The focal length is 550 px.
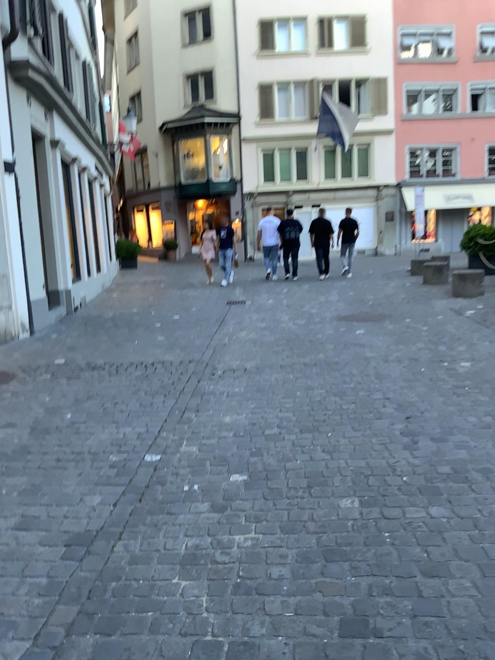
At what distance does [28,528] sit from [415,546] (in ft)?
5.34

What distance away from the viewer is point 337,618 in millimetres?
1723

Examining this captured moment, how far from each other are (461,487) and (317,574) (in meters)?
0.93

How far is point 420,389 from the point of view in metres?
4.02

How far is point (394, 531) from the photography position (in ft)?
7.17

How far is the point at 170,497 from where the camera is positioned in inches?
103

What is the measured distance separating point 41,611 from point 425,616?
127cm

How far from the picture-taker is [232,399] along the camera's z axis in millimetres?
4074

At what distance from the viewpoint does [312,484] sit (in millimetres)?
2635

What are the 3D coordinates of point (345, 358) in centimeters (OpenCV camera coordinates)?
(90, 32, 497)

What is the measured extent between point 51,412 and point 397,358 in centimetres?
290

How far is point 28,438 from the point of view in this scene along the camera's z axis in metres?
3.47

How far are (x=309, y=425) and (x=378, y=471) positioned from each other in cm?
77

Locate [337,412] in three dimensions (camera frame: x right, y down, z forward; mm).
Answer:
(604, 594, 3635)

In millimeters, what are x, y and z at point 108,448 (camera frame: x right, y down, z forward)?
(-818, 745, 3254)

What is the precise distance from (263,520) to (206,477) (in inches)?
21.9

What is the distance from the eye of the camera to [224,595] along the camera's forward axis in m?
1.87

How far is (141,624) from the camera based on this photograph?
1768 millimetres
